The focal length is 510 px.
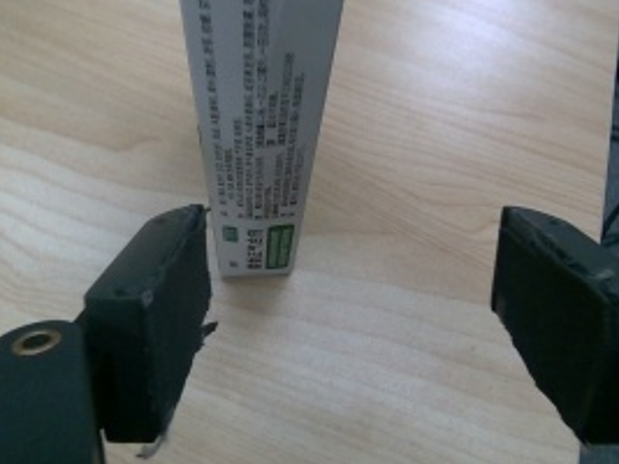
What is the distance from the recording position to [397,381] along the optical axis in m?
0.18

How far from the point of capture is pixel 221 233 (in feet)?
0.52

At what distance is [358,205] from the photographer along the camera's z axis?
214 millimetres

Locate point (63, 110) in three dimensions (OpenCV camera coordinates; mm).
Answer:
(-106, -53, 215)

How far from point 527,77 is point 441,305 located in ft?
0.47

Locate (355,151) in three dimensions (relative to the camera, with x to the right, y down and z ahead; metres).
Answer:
(0.021, -0.036, 0.226)

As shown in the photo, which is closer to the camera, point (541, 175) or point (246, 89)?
point (246, 89)

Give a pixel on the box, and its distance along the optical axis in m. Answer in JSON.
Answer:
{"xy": [270, 98], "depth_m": 0.107}

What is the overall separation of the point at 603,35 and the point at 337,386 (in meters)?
0.26

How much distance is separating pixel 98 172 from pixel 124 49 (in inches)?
2.71

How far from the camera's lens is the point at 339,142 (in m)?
0.23

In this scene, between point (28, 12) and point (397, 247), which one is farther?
point (28, 12)

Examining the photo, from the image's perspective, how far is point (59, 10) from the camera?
9.45 inches

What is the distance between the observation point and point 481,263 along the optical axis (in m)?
0.21

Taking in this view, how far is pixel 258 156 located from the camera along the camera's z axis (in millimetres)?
124

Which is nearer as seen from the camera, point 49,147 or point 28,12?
point 49,147

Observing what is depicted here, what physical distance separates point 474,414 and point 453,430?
1.0 centimetres

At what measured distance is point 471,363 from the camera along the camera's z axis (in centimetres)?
18.9
